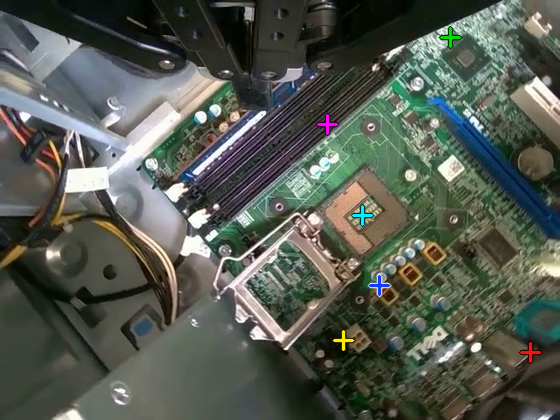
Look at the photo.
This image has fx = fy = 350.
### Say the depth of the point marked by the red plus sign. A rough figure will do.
Roughly 0.17 metres

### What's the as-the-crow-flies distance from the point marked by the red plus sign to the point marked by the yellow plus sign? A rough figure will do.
Roughly 0.10 metres

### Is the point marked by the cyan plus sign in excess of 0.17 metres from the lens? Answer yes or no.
Yes

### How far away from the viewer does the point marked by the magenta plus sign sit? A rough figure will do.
Roughly 0.21 metres

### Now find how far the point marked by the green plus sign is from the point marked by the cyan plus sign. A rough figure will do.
Roughly 0.12 metres

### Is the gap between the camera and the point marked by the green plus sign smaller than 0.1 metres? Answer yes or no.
No

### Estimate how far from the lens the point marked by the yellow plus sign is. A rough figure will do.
Roughly 0.21 metres

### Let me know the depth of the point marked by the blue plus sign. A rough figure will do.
Roughly 0.20 metres

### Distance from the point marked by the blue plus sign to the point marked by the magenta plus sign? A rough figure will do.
Roughly 0.10 metres

